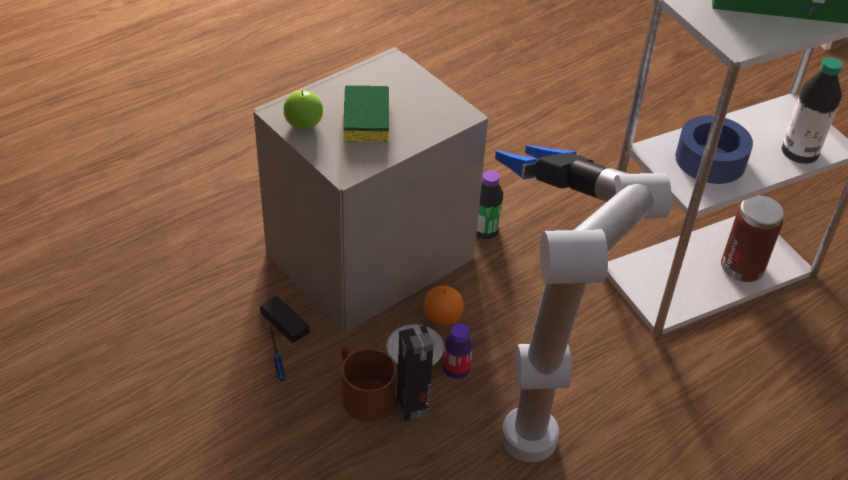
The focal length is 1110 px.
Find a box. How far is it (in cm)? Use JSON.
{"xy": [414, 372], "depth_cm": 170.2}
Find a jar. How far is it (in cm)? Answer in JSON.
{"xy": [752, 238], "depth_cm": 193.4}
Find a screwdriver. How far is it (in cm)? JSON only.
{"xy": [277, 361], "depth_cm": 184.7}
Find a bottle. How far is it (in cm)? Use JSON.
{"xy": [489, 206], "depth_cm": 202.9}
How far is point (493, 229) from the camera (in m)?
2.075
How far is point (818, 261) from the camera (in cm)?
201.7
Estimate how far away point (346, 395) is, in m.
1.761
